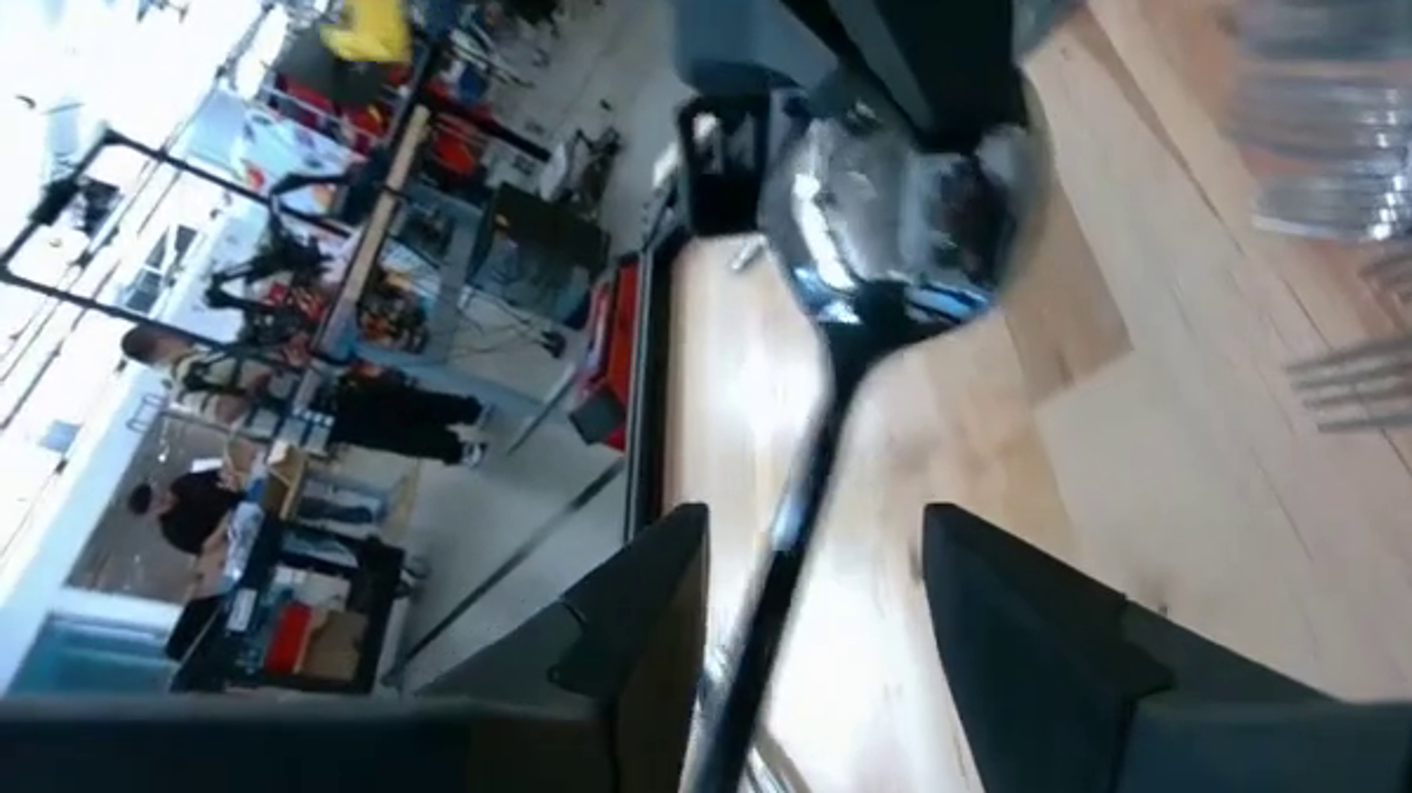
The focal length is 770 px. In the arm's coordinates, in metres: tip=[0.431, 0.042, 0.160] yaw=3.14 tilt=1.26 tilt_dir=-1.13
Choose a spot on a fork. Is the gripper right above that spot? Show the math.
Fork: pixel (1399, 15)
Where the gripper would land: (1345, 723)
Gap right in the image ≈ 0.103 m
Gap up in the image ≈ 0.183 m
Image right, in the arm's axes = (cos(yaw), sin(yaw)) = (cos(3.14), sin(3.14)) = (-1.000, 0.002)
Image up, in the arm's axes = (-sin(yaw), cos(yaw)) = (-0.002, -1.000)
Move = gap right · image right + gap up · image up = 0.103 · (-1.000, 0.002) + 0.183 · (-0.002, -1.000) = (-0.103, -0.183) m
New position = tip + move = (0.431, 0.042) + (-0.103, -0.183) = (0.328, -0.141) m
Distance to move = √((-0.103)² + (-0.183)²) = 0.210 m
Lined up (within 0.02 m)? 0.210 ≥ 0.02, so no
